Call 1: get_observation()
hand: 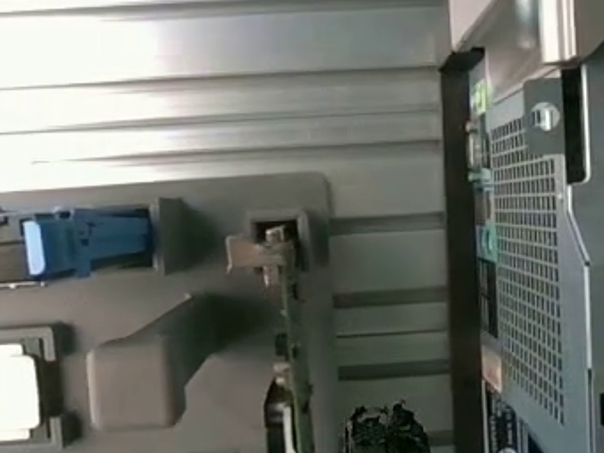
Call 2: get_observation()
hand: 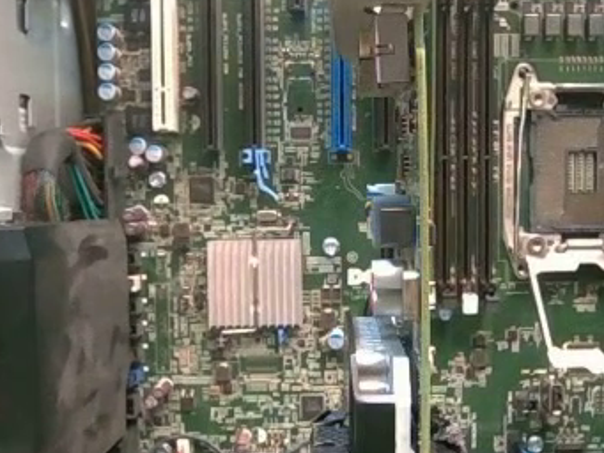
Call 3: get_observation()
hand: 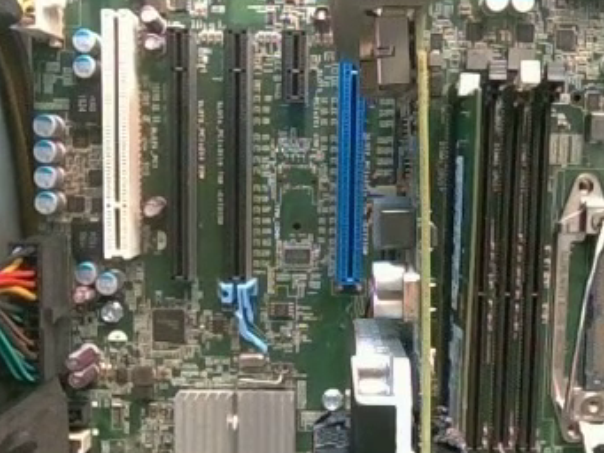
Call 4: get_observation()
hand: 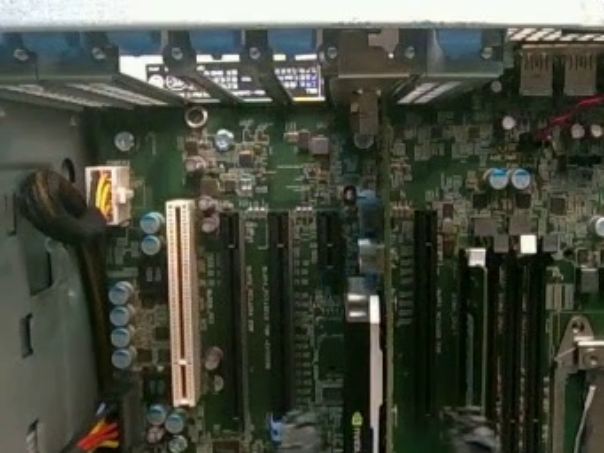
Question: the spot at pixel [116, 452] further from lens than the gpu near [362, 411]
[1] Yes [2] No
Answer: [1]

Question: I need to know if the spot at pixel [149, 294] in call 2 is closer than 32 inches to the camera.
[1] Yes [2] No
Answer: [1]

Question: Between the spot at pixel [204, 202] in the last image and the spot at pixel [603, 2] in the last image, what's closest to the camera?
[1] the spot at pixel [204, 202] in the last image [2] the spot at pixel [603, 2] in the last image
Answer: [2]

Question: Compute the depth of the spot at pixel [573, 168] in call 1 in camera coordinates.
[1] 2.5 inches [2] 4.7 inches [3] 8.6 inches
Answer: [3]

